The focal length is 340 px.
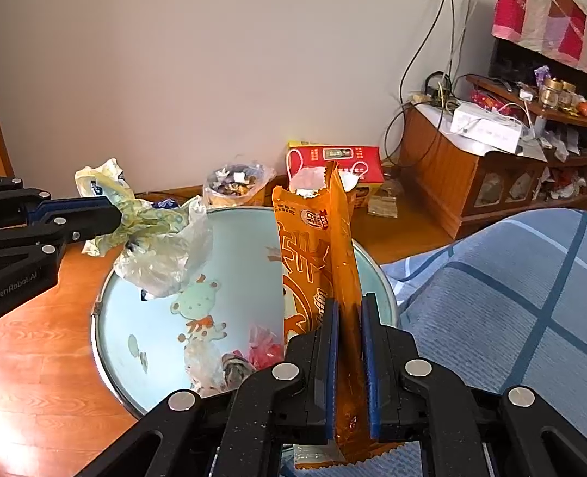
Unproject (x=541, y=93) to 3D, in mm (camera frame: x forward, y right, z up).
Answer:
(963, 952, 570)

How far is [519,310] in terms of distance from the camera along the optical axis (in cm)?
20.1

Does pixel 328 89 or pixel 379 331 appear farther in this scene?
pixel 328 89

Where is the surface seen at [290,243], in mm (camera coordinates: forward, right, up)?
(151, -1, -2)

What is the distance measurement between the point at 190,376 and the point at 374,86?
1.264 meters

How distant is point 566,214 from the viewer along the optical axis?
11.55 inches

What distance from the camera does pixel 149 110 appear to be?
1106 millimetres

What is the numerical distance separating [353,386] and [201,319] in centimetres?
29.7

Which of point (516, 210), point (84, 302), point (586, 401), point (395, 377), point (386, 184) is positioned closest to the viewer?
point (395, 377)

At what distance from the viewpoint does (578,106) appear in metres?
1.018

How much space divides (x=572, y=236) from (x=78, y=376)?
113.6cm

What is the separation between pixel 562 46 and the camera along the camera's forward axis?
1.013 metres

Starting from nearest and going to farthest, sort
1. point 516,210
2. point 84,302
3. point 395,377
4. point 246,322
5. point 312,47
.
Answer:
point 395,377, point 246,322, point 84,302, point 312,47, point 516,210

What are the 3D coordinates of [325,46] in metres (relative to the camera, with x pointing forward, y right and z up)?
(1.104, 0.097, 0.712)

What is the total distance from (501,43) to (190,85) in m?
1.249

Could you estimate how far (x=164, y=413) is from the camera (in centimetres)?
6.5

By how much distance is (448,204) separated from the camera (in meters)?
1.188

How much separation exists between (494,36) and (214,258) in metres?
1.338

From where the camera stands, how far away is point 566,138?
111.0cm

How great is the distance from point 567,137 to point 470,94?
522 millimetres

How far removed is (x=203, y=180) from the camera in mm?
1341

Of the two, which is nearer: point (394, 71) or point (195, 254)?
point (195, 254)

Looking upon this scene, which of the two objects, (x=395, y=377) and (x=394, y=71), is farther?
(x=394, y=71)
